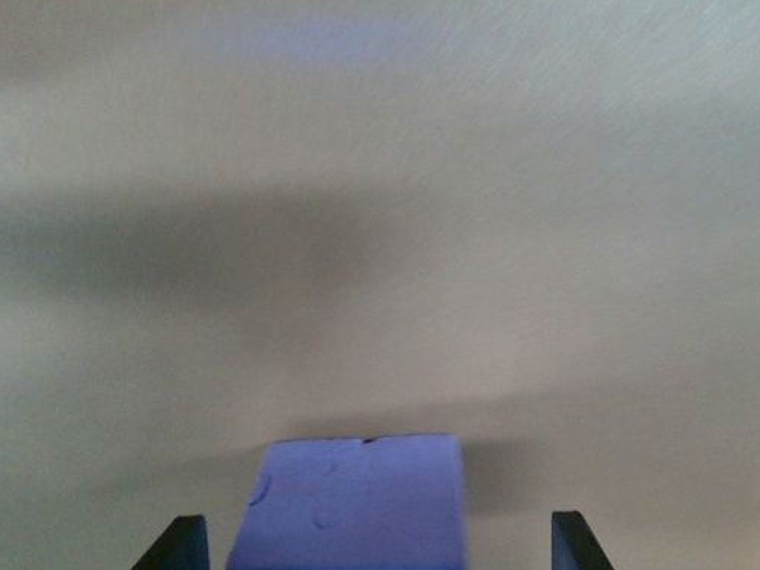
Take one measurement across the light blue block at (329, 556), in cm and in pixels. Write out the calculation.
Real size ~ 5.6 cm
Edge pixels: (227, 561), (465, 550)
Apparent size = sqrt((465 - 227)**2 + (561 - 550)**2) = 238 px
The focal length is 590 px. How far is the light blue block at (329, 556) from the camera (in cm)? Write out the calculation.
Distance = focal length * real size / apparent size = 590 * 5.6 / 238 = 13.9 cm
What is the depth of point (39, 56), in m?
0.152
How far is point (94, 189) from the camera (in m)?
0.164
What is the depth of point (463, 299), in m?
0.177
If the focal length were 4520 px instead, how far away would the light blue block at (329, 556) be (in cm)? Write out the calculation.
Distance = focal length * real size / apparent size = 4520 * 5.6 / 238 = 106.4 cm
